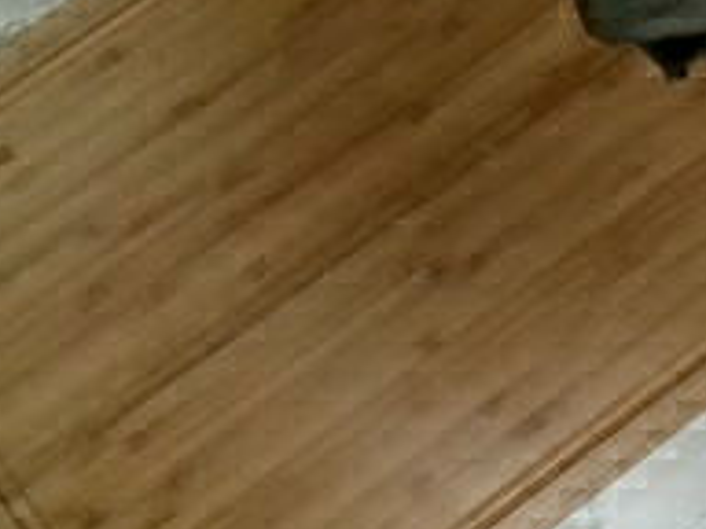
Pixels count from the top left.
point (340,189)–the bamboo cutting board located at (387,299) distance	0.050 m
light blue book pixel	Not found
